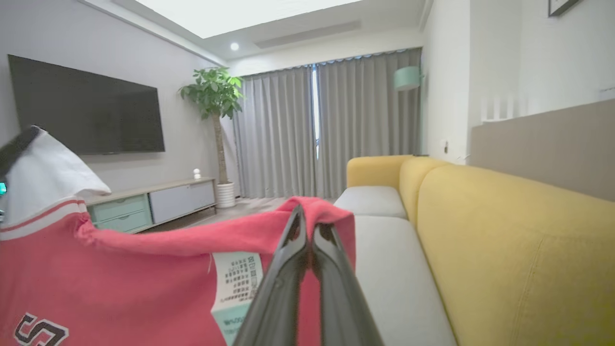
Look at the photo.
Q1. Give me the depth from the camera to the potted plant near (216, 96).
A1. 3.101 metres

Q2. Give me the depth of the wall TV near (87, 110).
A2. 1.945 metres

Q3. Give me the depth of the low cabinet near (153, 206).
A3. 2.264 metres

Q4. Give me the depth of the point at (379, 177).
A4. 2.604 metres

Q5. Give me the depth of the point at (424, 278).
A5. 0.787 metres

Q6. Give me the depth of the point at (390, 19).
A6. 2.852 metres

